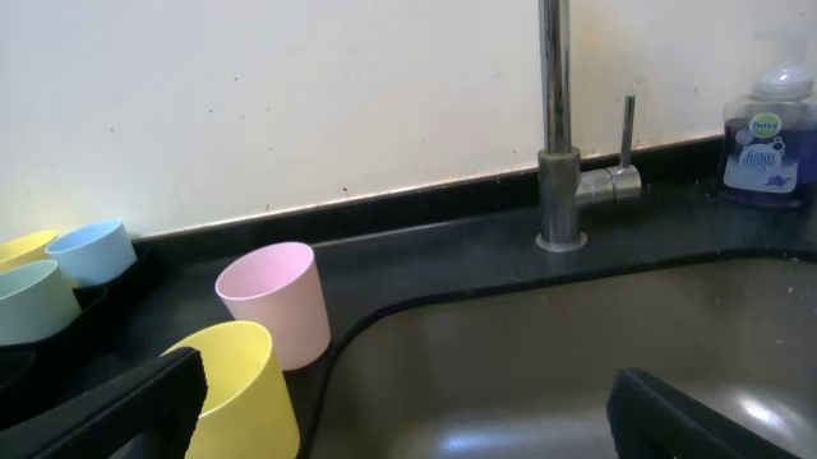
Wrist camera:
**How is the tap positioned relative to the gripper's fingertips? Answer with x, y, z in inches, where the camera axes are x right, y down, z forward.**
(5.9, -3.0, 11.2)

